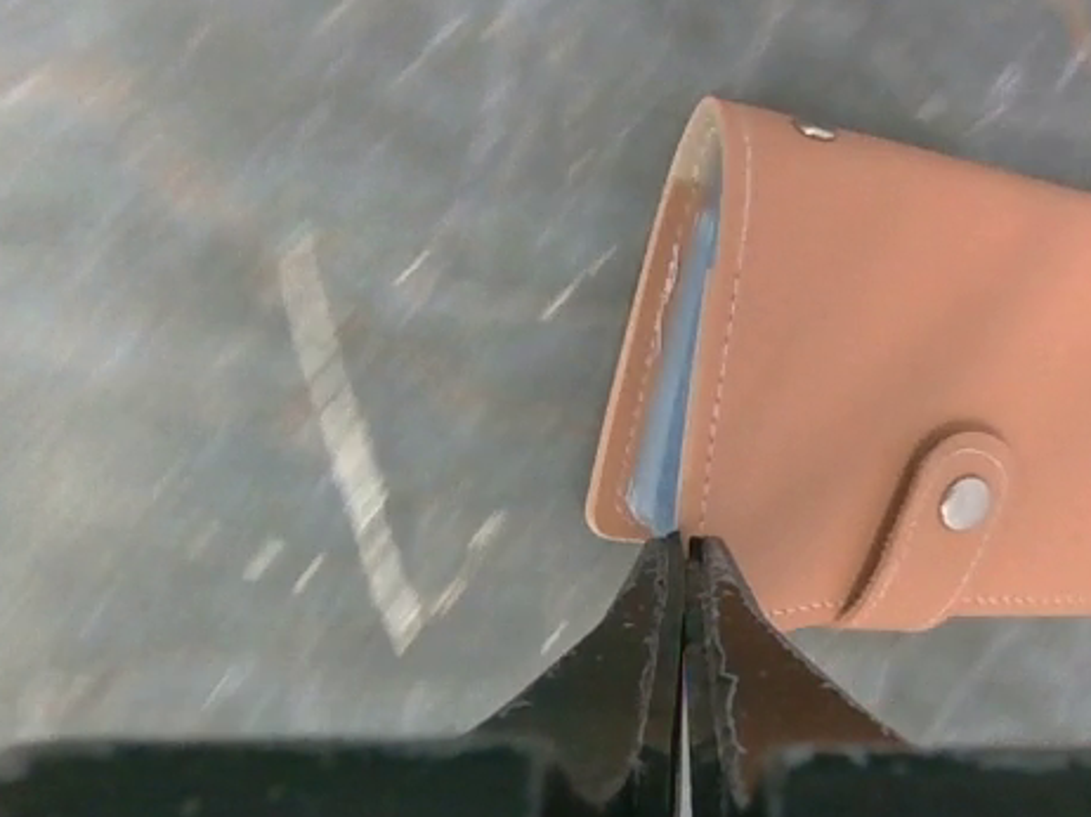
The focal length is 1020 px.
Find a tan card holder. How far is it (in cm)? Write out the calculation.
Position in the image: (926, 355)
Opposite edges: (856, 626), (976, 167)
Apparent size = √((976 − 856)² + (626 − 167)²) = 474 px
True size ≈ 7.7 cm
Distance = focal length × true size ÷ apparent size = 1020 × 7.7 ÷ 474 = 16.6 cm
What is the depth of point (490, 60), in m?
0.14
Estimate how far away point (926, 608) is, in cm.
17.8
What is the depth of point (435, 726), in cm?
18.1
